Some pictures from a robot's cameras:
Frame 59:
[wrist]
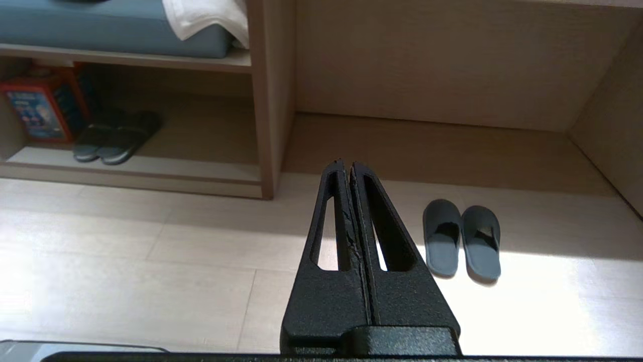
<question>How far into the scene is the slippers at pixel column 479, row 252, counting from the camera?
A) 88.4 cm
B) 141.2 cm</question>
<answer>A</answer>
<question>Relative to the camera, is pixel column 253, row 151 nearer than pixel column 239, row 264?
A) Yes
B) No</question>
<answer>B</answer>
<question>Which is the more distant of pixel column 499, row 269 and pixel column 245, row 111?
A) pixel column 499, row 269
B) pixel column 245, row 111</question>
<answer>B</answer>
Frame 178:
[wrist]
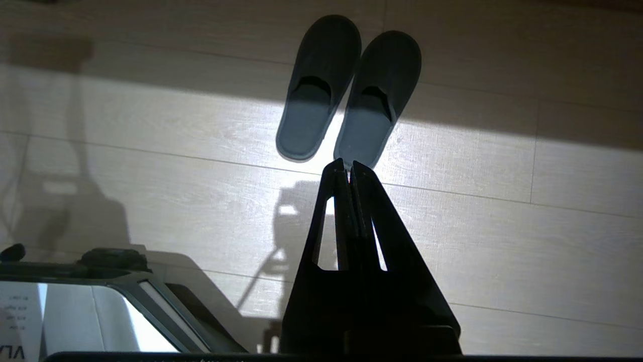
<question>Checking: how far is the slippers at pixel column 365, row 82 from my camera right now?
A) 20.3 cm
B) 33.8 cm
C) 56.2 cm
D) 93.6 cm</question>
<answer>C</answer>
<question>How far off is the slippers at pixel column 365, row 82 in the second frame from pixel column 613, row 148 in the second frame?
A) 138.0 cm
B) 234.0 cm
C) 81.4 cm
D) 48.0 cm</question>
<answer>D</answer>
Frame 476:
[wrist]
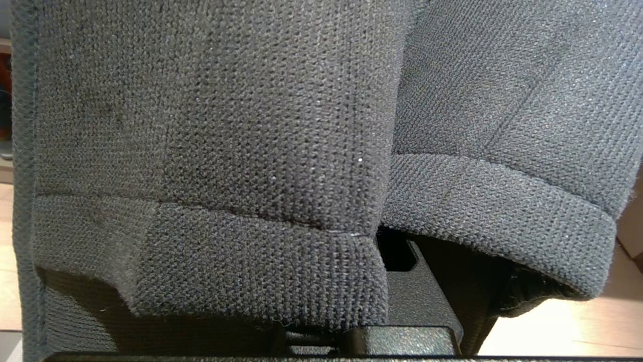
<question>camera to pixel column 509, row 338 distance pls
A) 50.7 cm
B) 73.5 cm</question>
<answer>B</answer>
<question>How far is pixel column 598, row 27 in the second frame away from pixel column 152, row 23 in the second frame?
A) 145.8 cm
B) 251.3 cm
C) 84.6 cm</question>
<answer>C</answer>
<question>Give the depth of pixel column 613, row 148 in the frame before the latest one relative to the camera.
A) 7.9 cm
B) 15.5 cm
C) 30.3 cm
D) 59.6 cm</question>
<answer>D</answer>
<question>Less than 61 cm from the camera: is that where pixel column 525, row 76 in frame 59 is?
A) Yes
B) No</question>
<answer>B</answer>
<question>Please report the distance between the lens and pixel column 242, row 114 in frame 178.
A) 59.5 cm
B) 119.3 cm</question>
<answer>A</answer>
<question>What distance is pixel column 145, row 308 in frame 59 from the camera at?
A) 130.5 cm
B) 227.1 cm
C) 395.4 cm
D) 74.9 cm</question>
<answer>D</answer>
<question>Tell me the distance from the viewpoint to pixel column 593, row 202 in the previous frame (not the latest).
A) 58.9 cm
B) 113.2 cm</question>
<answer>A</answer>
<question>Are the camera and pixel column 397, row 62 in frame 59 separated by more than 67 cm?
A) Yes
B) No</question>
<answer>A</answer>
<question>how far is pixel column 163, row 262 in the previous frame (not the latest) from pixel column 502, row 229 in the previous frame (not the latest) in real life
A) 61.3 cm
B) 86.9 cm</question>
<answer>A</answer>
